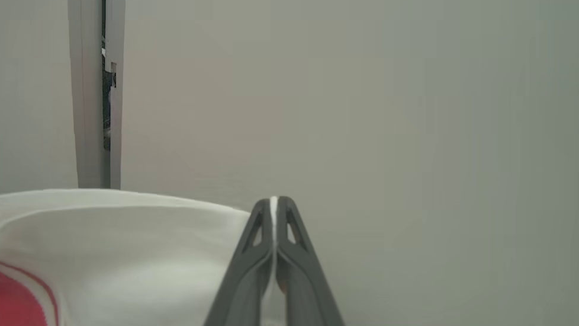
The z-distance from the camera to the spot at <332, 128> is 40.6 centimeters.
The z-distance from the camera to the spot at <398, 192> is 43.9 centimeters.
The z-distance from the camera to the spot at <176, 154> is 43.1 centimeters.
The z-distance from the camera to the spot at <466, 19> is 34.8 centimeters.
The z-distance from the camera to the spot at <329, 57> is 37.0 centimeters.
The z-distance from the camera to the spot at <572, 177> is 41.7 centimeters.
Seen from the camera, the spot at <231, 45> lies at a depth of 36.7 centimeters.
